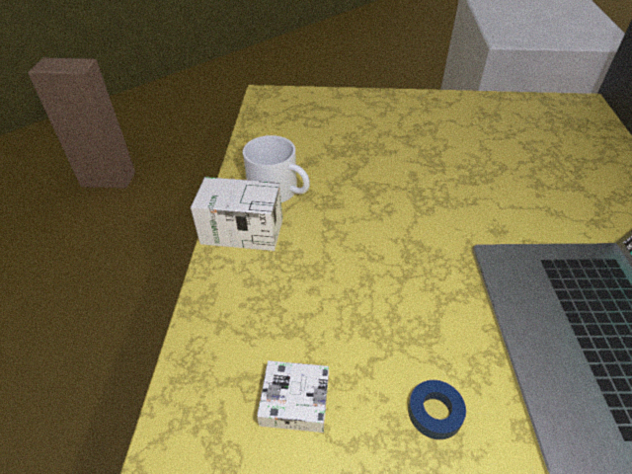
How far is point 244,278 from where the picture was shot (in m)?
0.68

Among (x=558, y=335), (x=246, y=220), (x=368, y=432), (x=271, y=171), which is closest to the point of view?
(x=368, y=432)

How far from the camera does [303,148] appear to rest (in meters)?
0.91

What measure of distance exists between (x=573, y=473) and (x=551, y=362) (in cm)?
12.9

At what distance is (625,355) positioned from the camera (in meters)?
0.58

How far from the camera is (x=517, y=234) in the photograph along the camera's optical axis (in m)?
0.74

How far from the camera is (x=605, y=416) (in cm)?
52.6

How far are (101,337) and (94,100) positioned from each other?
0.96 m

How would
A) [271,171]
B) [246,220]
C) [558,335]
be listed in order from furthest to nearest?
1. [271,171]
2. [246,220]
3. [558,335]

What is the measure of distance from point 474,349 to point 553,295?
146 mm

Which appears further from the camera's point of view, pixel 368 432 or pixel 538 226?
pixel 538 226

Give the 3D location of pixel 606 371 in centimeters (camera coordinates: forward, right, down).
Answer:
(56.4, 35.2, 16.3)

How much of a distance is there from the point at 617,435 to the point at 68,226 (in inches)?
83.02

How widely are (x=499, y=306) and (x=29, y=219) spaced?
211.3 cm

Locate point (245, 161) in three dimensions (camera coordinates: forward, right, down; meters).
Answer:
(0.763, -0.115, -0.124)

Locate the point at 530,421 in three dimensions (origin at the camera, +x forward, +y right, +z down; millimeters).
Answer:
(525, 242, 207)

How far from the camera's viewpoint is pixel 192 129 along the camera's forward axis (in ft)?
8.49

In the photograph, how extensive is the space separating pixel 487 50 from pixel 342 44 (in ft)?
7.73

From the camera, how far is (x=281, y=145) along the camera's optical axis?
0.81m

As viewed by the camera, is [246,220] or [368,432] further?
[246,220]

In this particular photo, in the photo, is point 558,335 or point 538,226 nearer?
point 558,335

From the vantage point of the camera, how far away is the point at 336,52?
10.723 feet

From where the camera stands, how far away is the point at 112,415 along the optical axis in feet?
4.78
